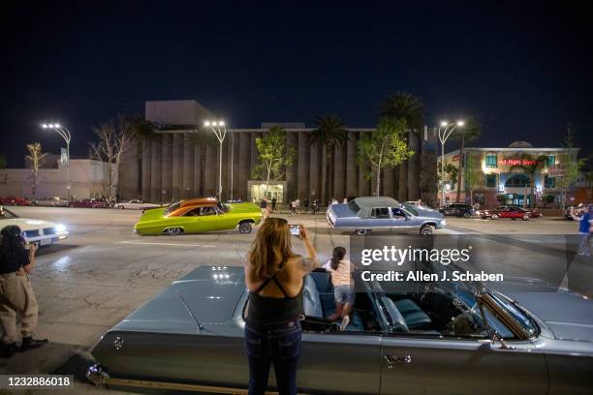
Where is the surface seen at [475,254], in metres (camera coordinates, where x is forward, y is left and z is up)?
(4.00, -2.08, -0.66)

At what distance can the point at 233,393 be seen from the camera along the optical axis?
2.79m

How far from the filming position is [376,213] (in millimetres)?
15523

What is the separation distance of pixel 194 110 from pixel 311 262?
217 ft

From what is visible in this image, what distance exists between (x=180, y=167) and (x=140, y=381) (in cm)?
5712

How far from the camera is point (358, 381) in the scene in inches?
105

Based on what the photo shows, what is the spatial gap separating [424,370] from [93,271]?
317 inches

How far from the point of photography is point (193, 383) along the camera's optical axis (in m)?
2.81

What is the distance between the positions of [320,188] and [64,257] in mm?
45227

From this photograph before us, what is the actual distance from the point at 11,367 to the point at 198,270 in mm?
2179

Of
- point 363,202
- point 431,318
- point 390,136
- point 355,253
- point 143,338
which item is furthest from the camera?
point 390,136

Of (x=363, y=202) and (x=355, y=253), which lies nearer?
(x=355, y=253)

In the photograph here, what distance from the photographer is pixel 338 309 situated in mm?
3725

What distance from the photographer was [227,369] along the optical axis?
2.78 meters

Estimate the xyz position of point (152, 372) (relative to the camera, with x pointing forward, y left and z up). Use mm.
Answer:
(2854, 1194, -1451)

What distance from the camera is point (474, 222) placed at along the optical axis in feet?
87.5

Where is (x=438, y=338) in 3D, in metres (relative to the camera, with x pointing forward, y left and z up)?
(2.72, -1.12, -1.11)

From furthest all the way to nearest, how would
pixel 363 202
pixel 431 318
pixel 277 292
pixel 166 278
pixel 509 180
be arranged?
pixel 509 180, pixel 363 202, pixel 166 278, pixel 431 318, pixel 277 292

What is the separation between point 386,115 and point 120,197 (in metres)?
44.4

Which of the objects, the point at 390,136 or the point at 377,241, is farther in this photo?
the point at 390,136

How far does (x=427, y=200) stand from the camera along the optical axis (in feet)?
169

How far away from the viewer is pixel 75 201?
40812mm

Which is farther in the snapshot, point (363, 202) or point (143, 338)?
point (363, 202)
